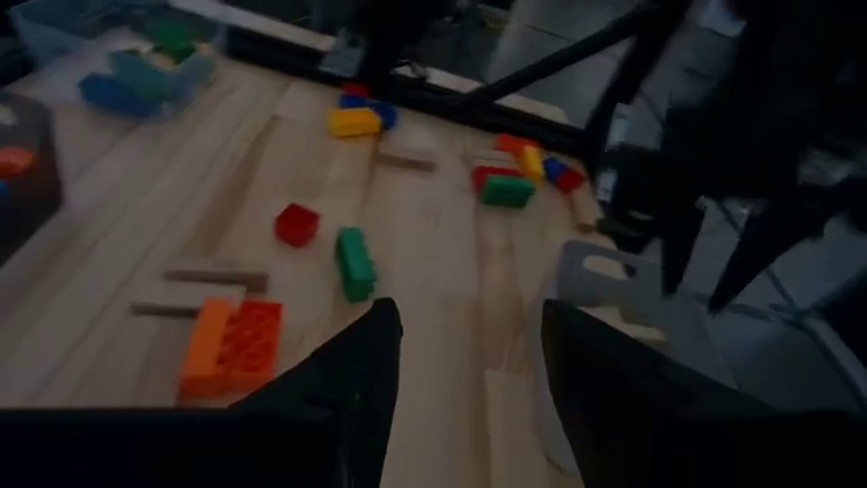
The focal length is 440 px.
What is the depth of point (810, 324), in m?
2.235
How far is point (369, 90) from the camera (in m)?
0.661
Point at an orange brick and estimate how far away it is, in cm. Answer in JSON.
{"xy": [203, 385], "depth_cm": 28.9}
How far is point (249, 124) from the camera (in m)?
0.537
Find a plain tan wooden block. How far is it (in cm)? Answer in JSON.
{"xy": [170, 298], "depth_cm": 32.7}
